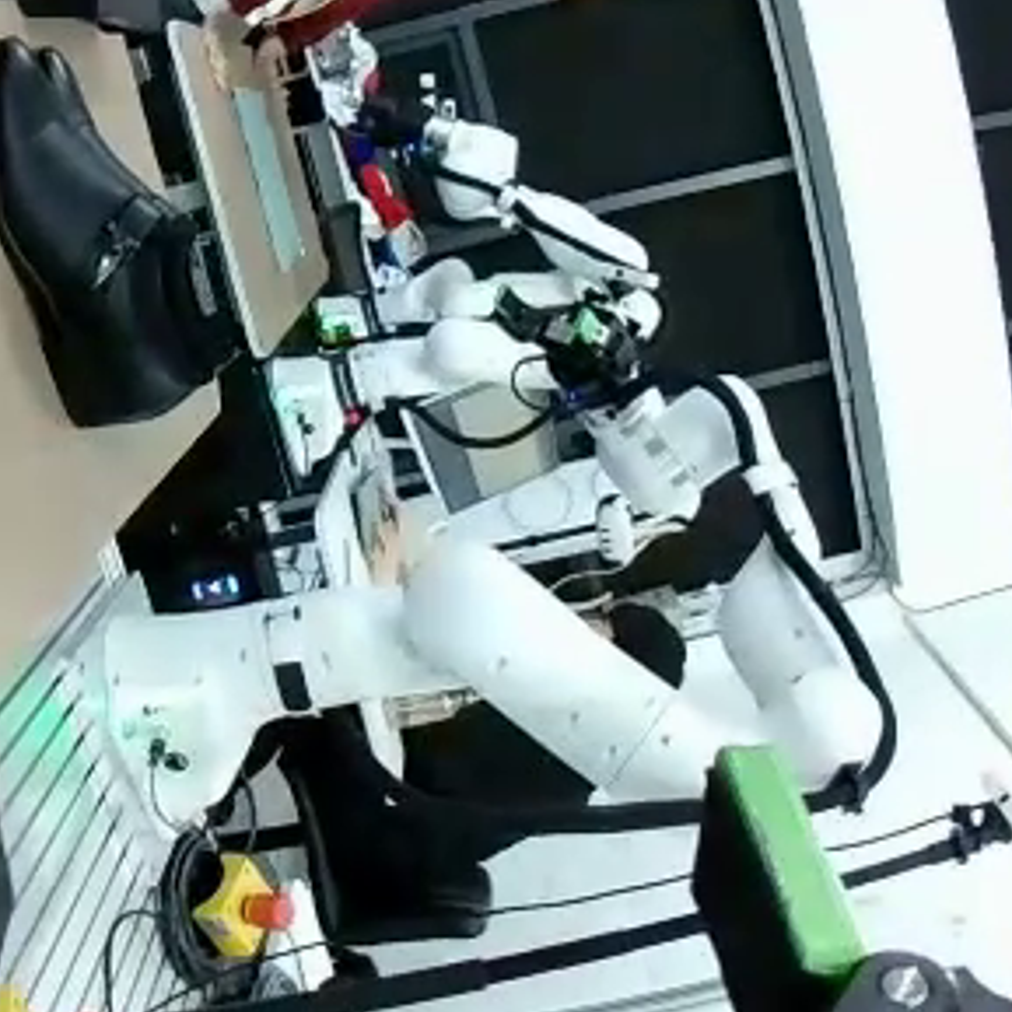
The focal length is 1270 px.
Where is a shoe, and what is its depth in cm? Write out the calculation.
Location: (127, 306)
Edge pixels: (26, 47), (167, 409)
Apparent span = √((167 − 26)² + (409 − 47)²) = 388 px
True span ≈ 26.1 cm
Distance = focal length × true span ÷ apparent span = 1270 × 26.1 ÷ 388 = 85.4 cm
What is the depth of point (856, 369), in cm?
439.6
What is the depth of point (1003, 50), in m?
3.952
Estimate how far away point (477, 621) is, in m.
1.052
